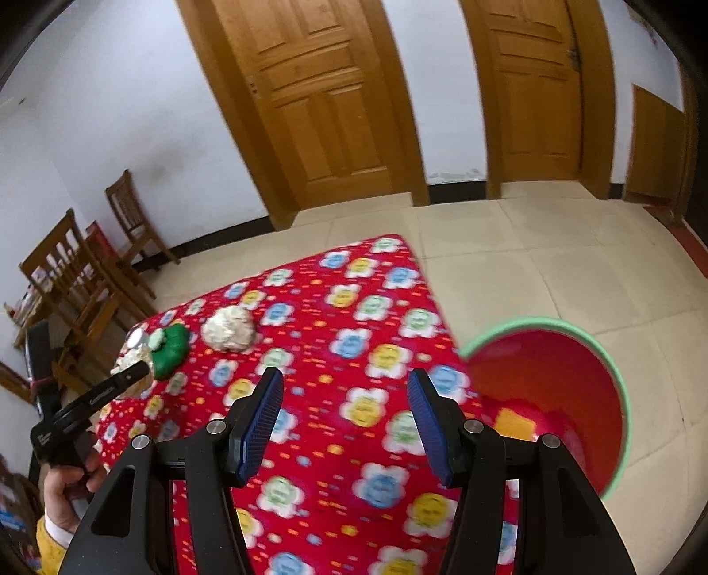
**the depth at the surface at x=508, y=238?
(A) 2.345m (B) 1.118m (C) 0.533m (D) 4.921m**
B

**For the surface at x=246, y=190 and the surface at x=367, y=384, which is farther from the camera?
(A) the surface at x=367, y=384 (B) the surface at x=246, y=190**
B

**Less than 2m between the lens and the surface at x=475, y=276?
(A) Yes (B) No**
A

**Does the camera see the flowered red cloth at x=354, y=354 at a greater distance than the pale tiled floor at x=509, y=248?
(A) Yes (B) No**
B

**depth of the surface at x=574, y=218
(A) 0.699m (B) 1.079m**
B

**Say whether the surface at x=459, y=460 is located less than 0.03m from the camera that shot this.
(A) Yes (B) No**
B

**Where along the depth axis is the surface at x=197, y=264, counting from the camera?
(A) 1.068m (B) 1.789m (C) 0.380m (D) 0.637m**
B

